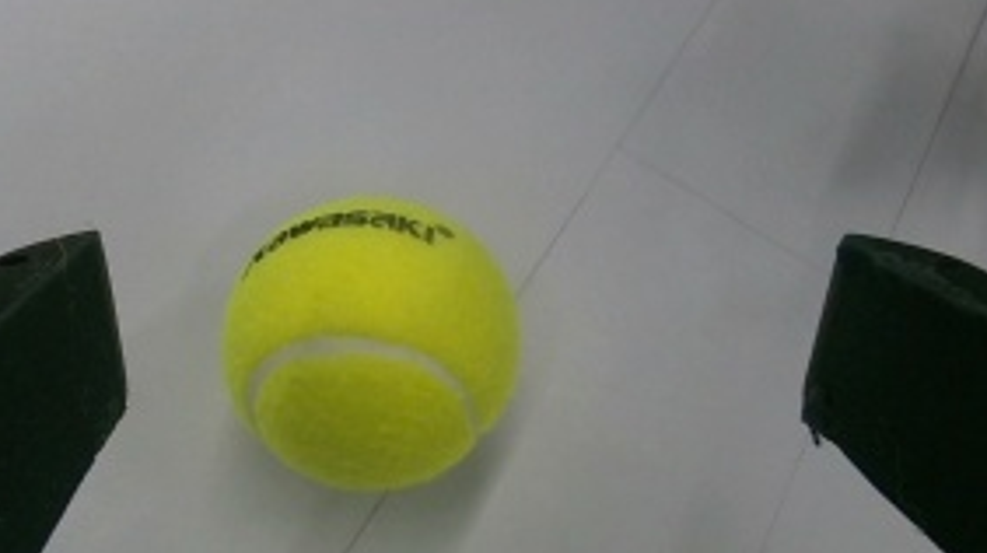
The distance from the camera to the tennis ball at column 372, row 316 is 14 centimeters.
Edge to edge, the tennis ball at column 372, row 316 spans 6 centimeters.
